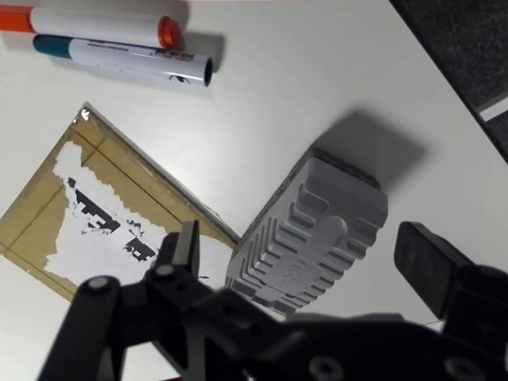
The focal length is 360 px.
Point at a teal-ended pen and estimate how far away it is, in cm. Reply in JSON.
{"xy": [177, 66], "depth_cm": 21.4}
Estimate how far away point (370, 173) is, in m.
0.24
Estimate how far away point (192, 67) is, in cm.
21.3
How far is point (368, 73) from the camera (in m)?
0.20
